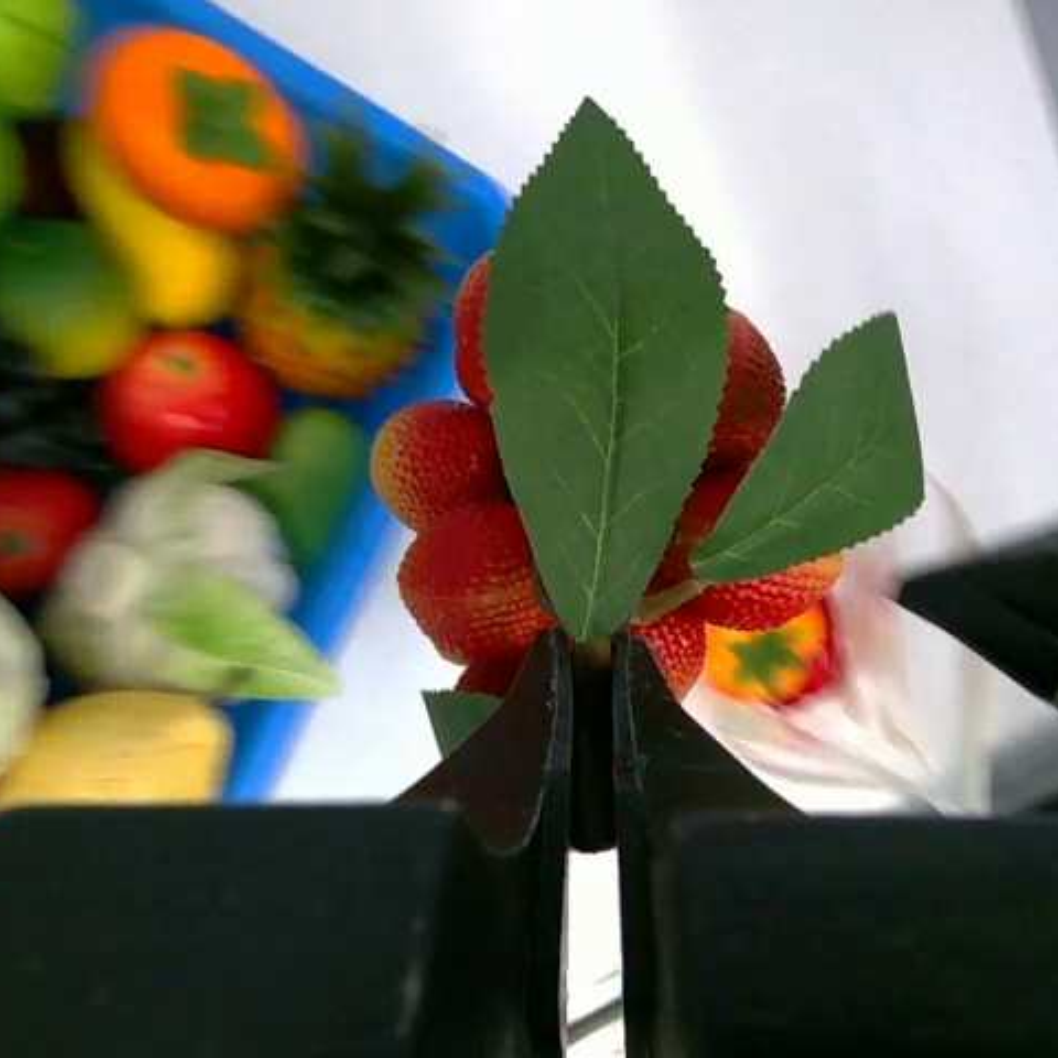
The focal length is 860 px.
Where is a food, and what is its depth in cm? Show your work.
Position in the image: (201, 133)
Endpoints: (142, 191), (243, 61)
Apparent size = √((243 - 142)² + (191 - 61)²) = 165 px
Real size ≈ 7.4 cm
Depth = focal length · real size / apparent size = 860 · 7.4 / 165 = 38.6 cm
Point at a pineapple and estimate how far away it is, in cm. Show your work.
Position in the image: (342, 292)
Endpoints: (273, 228), (427, 310)
Apparent size = √((427 - 273)² + (310 - 228)²) = 174 px
Real size ≈ 7.9 cm
Depth = focal length · real size / apparent size = 860 · 7.9 / 174 = 39.0 cm
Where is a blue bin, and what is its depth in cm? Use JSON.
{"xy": [466, 230], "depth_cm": 43.8}
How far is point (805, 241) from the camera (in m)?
0.645
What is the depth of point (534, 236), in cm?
12.9
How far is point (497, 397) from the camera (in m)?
0.129
